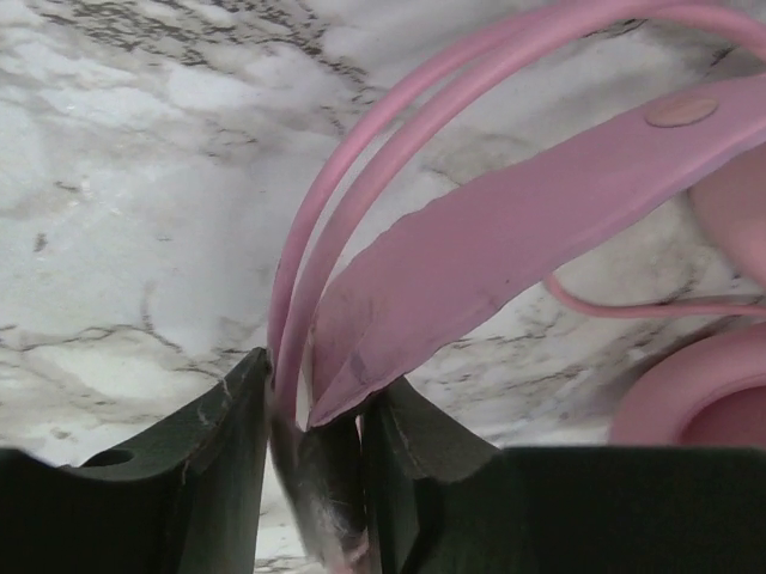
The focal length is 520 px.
- If the gripper's fingertips can travel only 0.13 metres, is the pink headband seen at 470,250 within reach? True or false?
- True
- State whether the fingertips appear to the right or left of the all-pink padded over-ear headset seen at 739,138 in the image.
- Left
- Tell me whether the pink headband seen at 470,250 needs to go down or up in the image to reach the all-pink padded over-ear headset seen at 739,138.
- Up
